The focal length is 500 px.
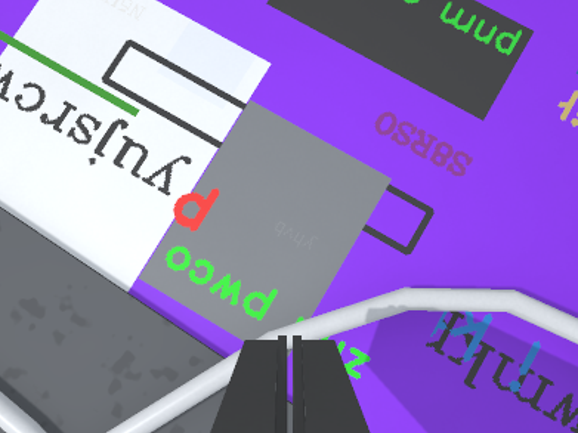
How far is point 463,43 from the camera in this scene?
140mm

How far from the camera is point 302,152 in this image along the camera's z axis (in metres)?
0.133

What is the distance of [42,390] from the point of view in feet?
0.385

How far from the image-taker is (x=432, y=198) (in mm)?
130

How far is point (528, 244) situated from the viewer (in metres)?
0.126

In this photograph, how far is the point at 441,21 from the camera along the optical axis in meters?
0.141

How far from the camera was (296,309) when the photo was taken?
12.4 cm

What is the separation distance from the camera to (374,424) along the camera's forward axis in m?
0.117

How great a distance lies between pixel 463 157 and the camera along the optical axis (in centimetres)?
13.2
